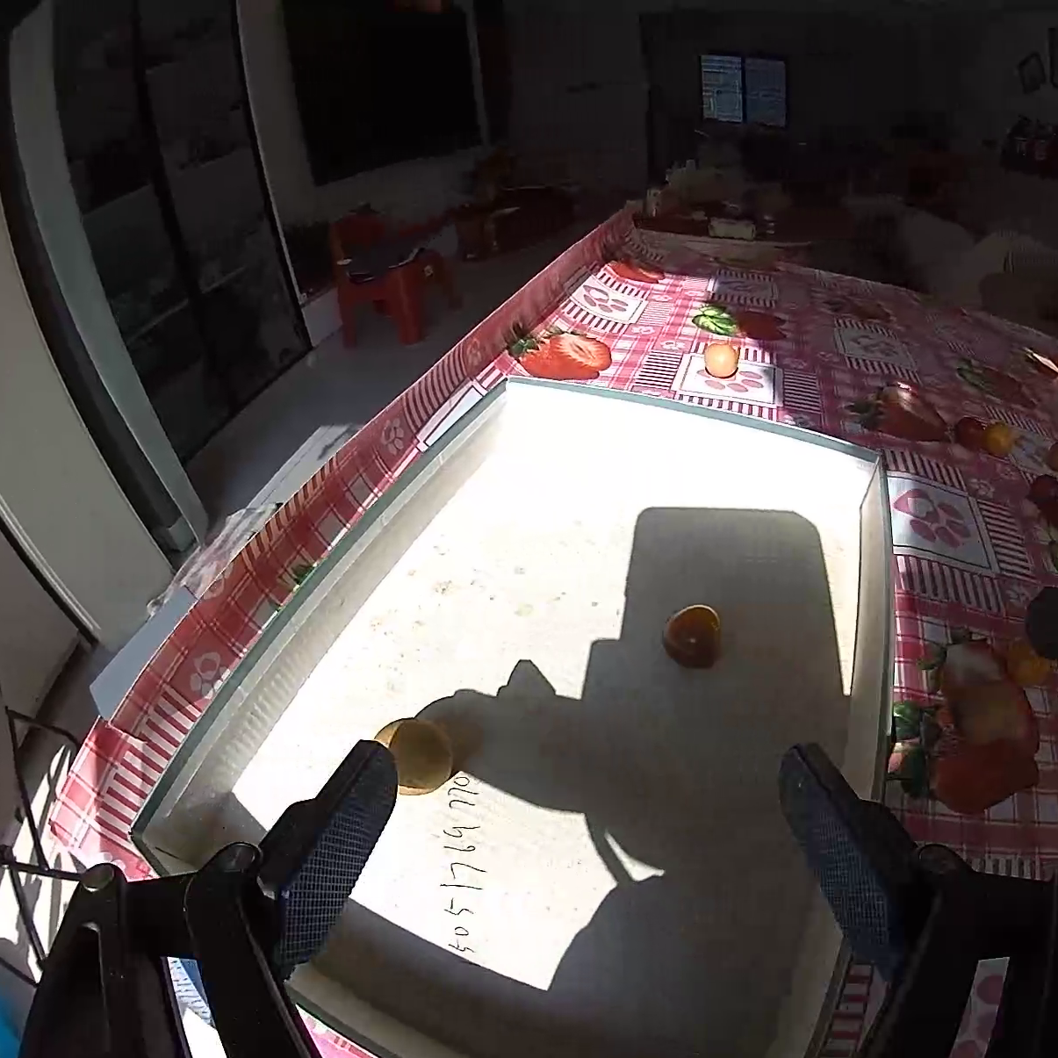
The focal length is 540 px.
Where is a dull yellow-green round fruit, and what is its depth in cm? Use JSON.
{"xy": [422, 752], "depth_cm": 15.5}
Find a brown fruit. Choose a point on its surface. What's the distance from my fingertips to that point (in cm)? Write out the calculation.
Where the fingertips would meet: pixel (585, 739), depth ≈ 13.1 cm
Brown fruit: pixel (695, 629), depth ≈ 18.4 cm
Ahead = object depth - fingertip depth = 18.4 - 13.1 = 5.3 cm
Right of the fingertips ≈ 3.8 cm
Down from the fingertips ≈ -2.4 cm
Distance = √(ahead² + right² + down²) = √(5.3² + 3.8² + (-2.4)²) = 6.9 cm
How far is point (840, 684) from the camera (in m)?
0.186
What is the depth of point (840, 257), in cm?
237.3
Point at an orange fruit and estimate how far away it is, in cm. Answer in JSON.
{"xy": [998, 440], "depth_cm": 27.8}
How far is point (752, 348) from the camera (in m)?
0.386
